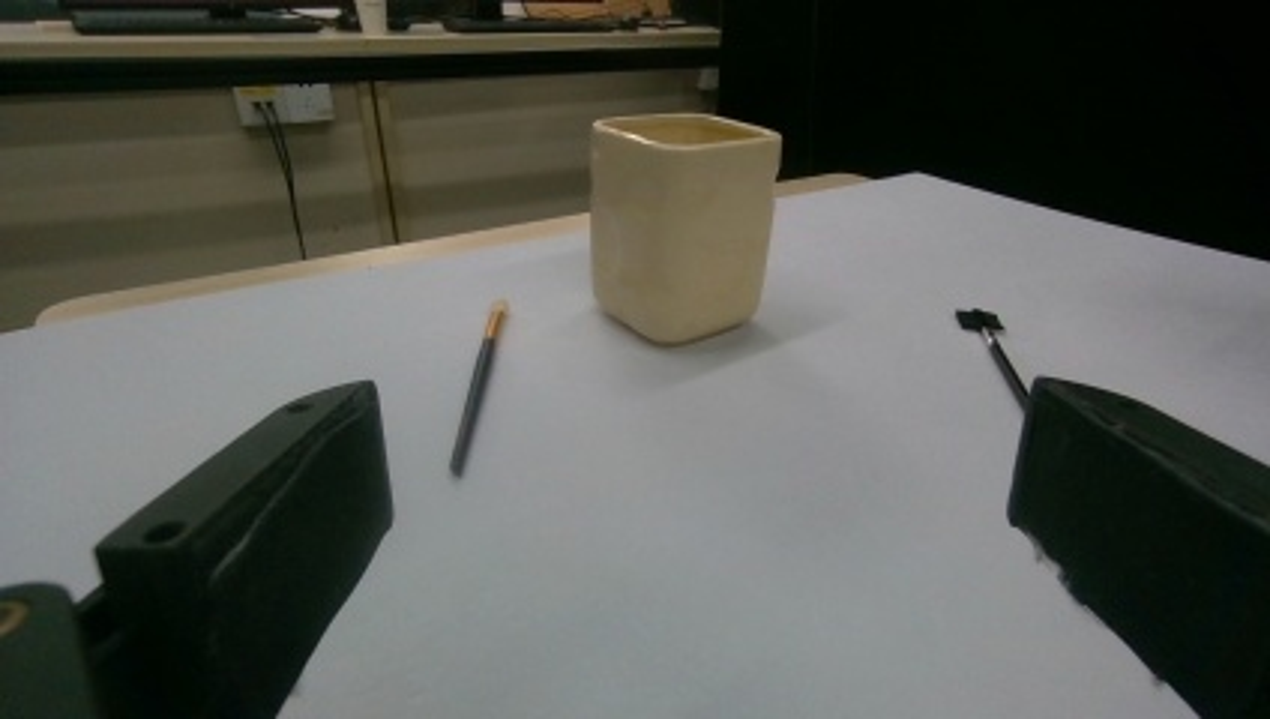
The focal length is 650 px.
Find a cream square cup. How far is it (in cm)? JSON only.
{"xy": [684, 169], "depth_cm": 30.8}
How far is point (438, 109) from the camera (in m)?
1.447
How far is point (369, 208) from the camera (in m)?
1.443
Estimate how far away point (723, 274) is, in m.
0.351
